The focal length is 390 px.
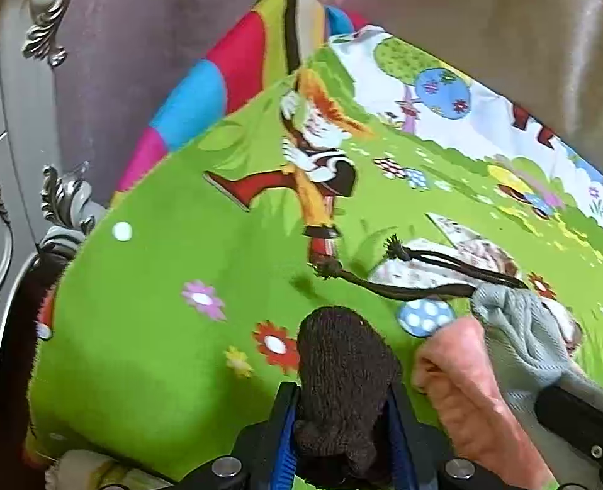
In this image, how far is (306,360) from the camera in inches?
4.28

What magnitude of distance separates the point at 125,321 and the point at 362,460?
0.416ft

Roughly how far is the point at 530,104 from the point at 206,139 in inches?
21.85

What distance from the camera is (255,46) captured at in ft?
0.905

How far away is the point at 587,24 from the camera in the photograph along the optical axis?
1.252 feet

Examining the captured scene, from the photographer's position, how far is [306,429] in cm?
9.2

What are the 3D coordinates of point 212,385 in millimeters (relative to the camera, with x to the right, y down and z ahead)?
(-43, 65, 171)

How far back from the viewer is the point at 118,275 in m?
0.173

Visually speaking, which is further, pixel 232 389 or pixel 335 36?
pixel 335 36

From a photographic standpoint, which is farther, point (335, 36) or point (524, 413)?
point (335, 36)

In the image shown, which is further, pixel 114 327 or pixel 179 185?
pixel 179 185

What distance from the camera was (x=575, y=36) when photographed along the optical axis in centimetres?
40.6

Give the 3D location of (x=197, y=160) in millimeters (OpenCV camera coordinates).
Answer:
(-66, -55, 238)

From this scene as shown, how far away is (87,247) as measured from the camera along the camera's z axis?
0.565ft

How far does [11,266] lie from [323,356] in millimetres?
394

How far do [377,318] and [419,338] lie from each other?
0.033m

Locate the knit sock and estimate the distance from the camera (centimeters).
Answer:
(343, 360), 10.9 centimeters

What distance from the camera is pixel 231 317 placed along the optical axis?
20.1cm
